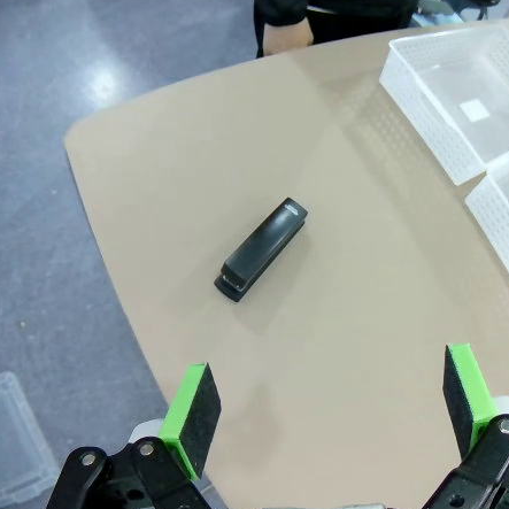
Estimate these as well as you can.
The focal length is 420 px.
Estimate the black stapler near <261, 249>'s real width, not how big it looks in the image. I need it in cm.
Answer:
3.4 centimetres
How long is the black stapler near <261, 249>, as best you can tell (cm)?
Answer:
11.9 centimetres
Checking: how far is the black stapler near <261, 249> from my camera right now (cm)?
Answer:
39.3 centimetres
